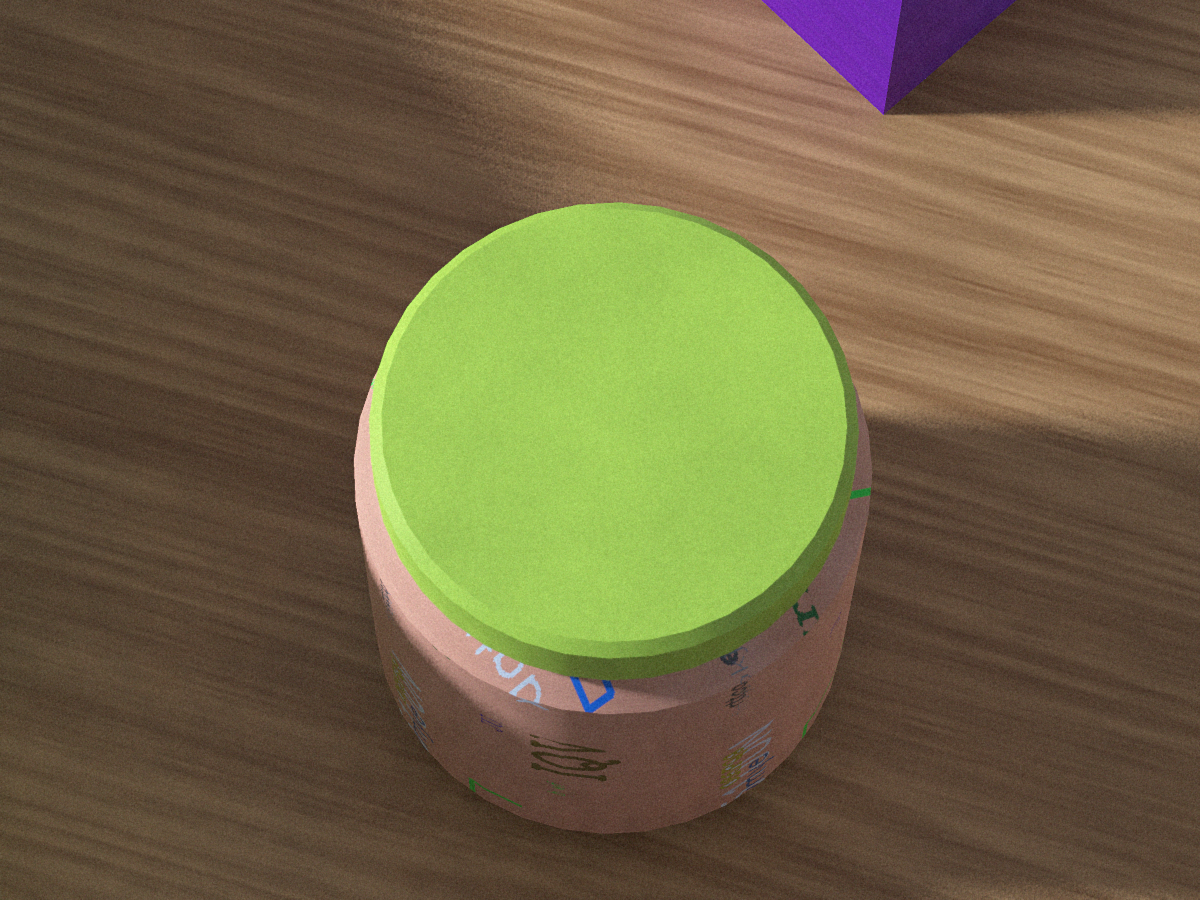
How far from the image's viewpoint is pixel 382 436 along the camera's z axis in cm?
61.5

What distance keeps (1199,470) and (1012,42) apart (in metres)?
0.092

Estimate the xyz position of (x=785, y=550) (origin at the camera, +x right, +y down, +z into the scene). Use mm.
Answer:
(29, 16, 608)

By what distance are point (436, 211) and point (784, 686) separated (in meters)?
0.138

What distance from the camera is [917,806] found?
27.29 inches

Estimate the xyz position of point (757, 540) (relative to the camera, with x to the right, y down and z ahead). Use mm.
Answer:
(24, 14, 609)

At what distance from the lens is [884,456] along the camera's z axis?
0.717 m

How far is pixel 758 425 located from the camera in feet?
2.020

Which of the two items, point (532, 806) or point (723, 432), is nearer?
point (723, 432)

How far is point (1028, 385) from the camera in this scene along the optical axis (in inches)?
28.43

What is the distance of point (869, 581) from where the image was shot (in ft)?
2.324

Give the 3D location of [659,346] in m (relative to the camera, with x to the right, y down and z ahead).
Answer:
(0.009, -0.016, 0.621)

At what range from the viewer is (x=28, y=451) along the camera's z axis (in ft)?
2.351

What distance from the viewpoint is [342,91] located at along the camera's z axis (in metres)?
0.743

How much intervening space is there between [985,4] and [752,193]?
0.185ft

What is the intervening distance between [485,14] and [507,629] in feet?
0.596

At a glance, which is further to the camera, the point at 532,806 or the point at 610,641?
the point at 532,806

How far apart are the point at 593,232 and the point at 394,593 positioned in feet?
0.216

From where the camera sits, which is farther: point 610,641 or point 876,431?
point 876,431

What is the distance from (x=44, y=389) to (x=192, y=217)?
0.043 m

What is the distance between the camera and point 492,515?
610 millimetres
